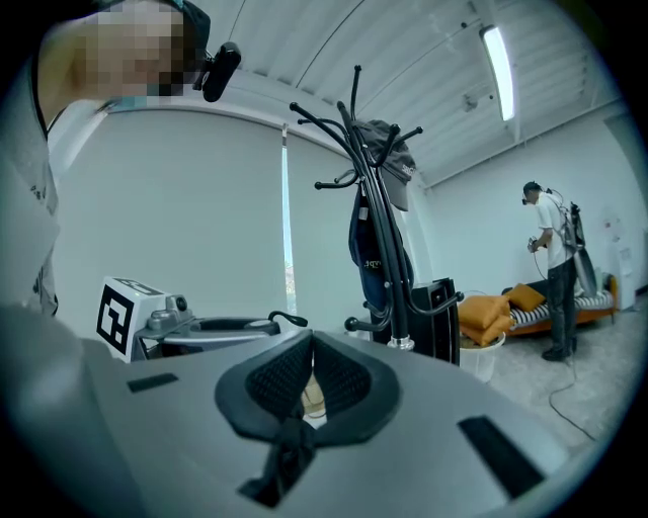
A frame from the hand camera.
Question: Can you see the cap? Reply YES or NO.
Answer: YES

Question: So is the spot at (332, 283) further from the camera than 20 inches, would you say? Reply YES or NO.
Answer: YES

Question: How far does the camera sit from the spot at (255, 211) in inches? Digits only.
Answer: 34.3

